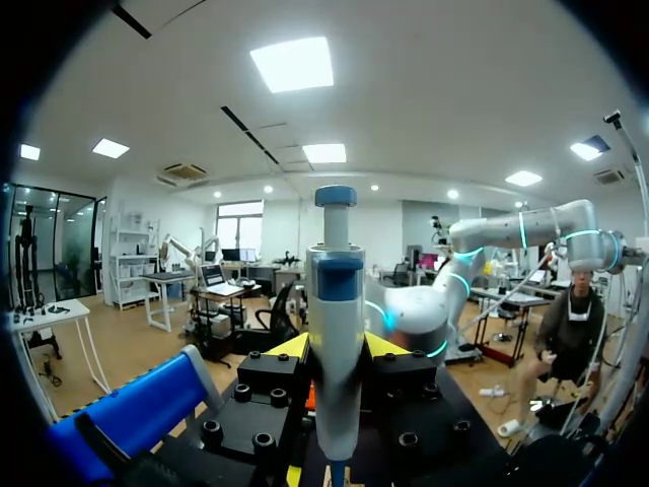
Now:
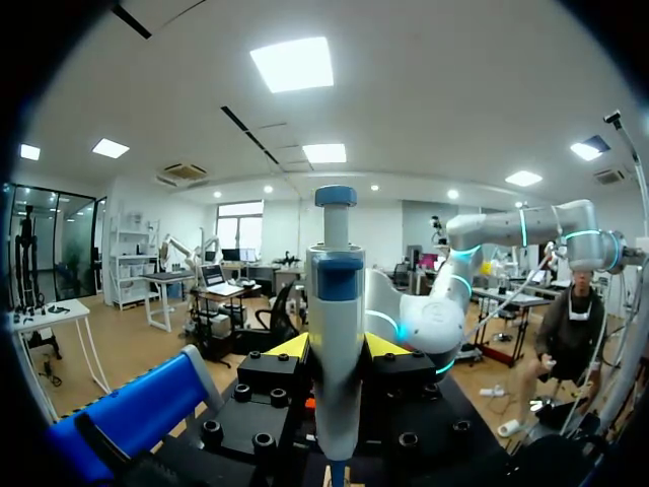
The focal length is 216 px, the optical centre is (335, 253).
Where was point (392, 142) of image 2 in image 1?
[392, 142]
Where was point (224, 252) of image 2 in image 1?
[224, 252]
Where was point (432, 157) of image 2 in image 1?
[432, 157]
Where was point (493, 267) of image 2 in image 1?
[493, 267]
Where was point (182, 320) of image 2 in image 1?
[181, 320]
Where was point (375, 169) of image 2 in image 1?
[375, 169]
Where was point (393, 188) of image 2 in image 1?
[393, 188]
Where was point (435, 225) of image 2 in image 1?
[435, 225]
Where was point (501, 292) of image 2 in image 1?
[501, 292]
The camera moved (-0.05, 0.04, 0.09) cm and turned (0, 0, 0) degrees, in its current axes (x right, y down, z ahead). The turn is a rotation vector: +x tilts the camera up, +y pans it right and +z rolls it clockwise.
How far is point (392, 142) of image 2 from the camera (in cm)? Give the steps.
Same point in image 1: (392, 142)
Lens distortion: too large to triangulate
Depth by eye ≈ 260.4 cm
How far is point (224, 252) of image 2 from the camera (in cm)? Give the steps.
Same point in image 1: (224, 252)
Lens distortion: too large to triangulate
Depth by eye ≈ 550.3 cm
